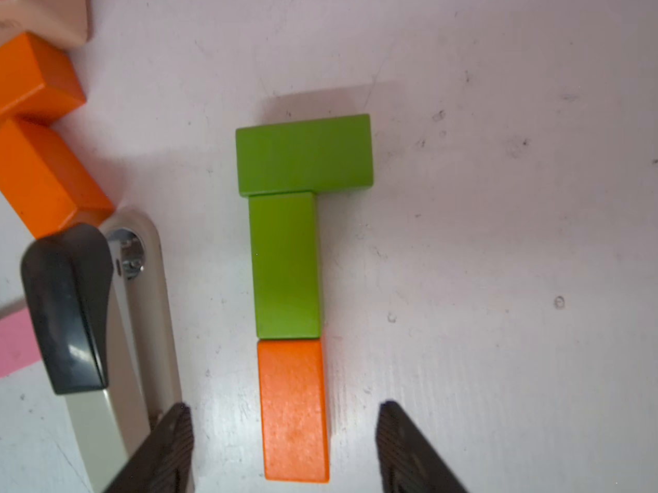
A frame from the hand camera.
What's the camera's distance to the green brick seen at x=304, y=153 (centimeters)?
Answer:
15.4 cm
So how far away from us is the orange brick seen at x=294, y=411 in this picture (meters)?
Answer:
0.160 m
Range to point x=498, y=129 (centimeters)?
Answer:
17.9 cm
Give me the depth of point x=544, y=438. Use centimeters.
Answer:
18.9 cm
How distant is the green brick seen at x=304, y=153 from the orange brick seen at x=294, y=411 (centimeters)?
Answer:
10.8 cm
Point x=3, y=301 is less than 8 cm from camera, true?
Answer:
No
